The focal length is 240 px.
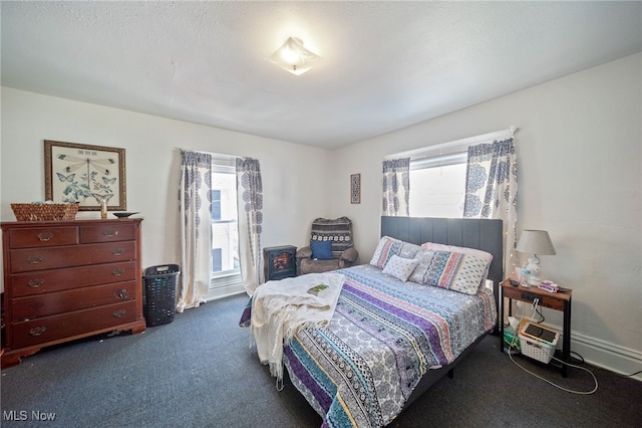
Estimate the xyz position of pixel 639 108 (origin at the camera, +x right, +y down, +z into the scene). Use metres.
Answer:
(2.47, -0.82, 1.82)

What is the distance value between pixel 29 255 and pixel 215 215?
183 cm

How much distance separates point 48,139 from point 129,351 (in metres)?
2.36

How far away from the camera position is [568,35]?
5.32ft

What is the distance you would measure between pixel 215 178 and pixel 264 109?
1.41 metres

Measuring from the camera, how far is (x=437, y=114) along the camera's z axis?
2.97 m

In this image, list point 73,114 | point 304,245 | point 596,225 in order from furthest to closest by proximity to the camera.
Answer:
point 304,245, point 73,114, point 596,225

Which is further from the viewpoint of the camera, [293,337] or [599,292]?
[599,292]

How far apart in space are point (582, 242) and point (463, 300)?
3.87 ft

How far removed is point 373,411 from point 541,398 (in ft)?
4.68

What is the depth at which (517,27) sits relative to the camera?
154 cm

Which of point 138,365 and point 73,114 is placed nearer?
point 138,365

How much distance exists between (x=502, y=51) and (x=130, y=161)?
12.9 ft

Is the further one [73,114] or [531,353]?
[73,114]

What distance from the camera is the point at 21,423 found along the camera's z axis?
148 cm

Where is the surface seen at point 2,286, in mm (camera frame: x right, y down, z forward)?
(-3138, 717, 2318)

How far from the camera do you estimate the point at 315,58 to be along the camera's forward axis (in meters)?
1.73

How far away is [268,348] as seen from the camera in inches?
75.1

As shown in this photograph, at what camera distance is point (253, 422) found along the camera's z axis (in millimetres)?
1496

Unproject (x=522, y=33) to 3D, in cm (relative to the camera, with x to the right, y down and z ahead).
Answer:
(136, -122, 159)

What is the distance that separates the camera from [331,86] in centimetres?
228

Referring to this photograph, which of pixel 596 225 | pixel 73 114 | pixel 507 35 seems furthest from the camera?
pixel 73 114

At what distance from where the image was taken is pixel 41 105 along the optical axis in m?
2.45
